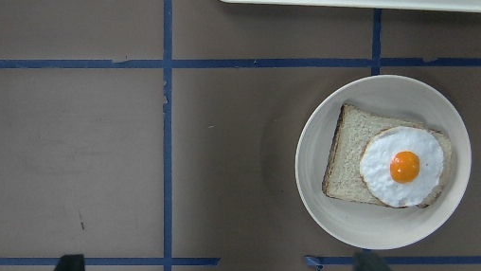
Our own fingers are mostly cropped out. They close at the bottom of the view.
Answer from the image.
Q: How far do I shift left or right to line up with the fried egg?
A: right 0.234 meters
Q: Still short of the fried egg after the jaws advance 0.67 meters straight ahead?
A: no
